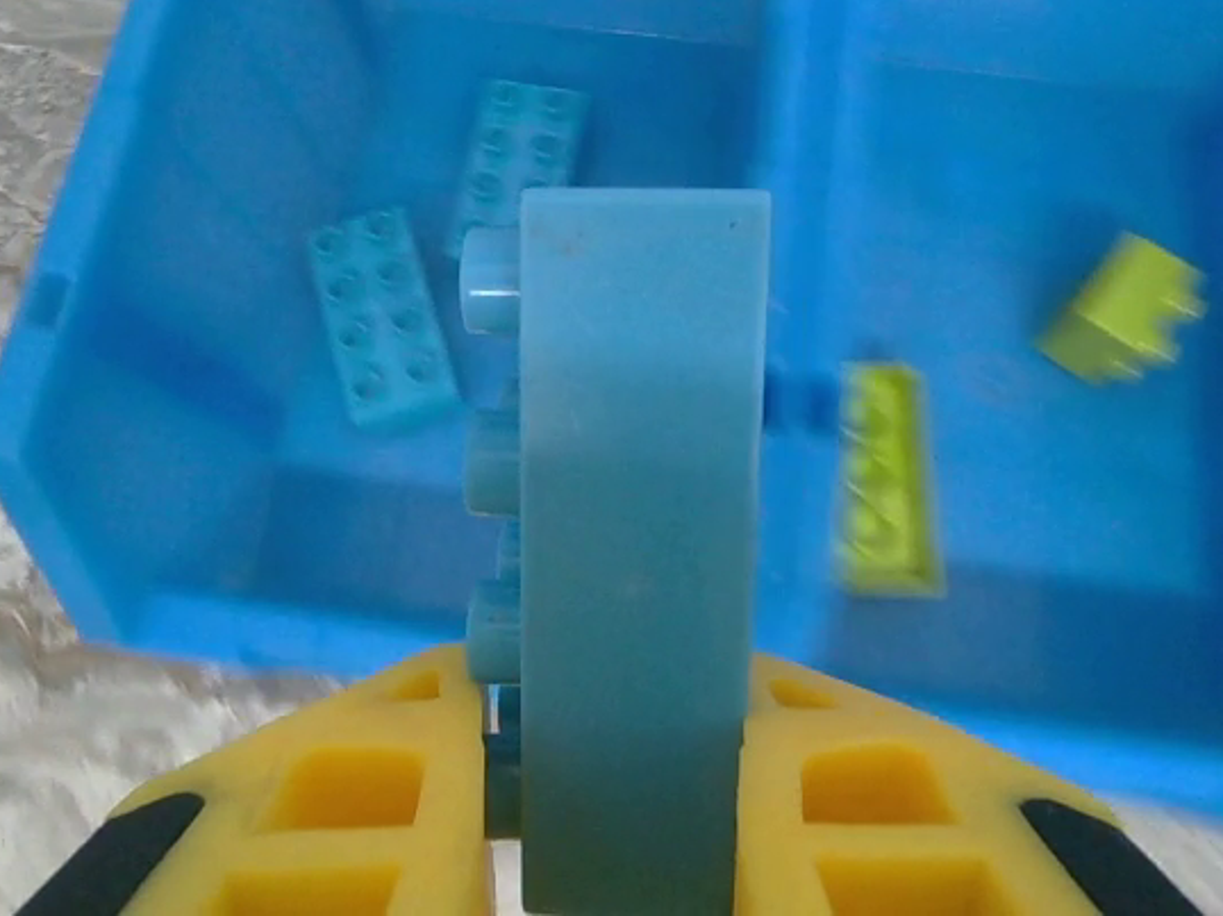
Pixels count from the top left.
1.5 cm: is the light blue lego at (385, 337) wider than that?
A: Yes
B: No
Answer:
A: Yes
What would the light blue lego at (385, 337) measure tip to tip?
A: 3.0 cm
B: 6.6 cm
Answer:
B: 6.6 cm
